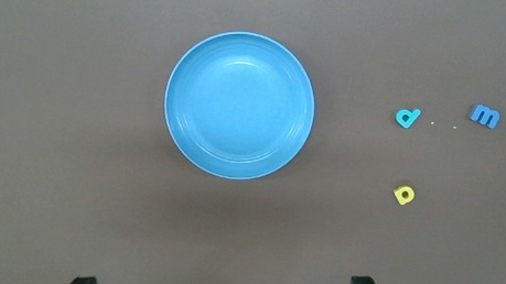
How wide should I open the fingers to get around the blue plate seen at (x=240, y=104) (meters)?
0.195
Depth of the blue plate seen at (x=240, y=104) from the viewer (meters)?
0.581
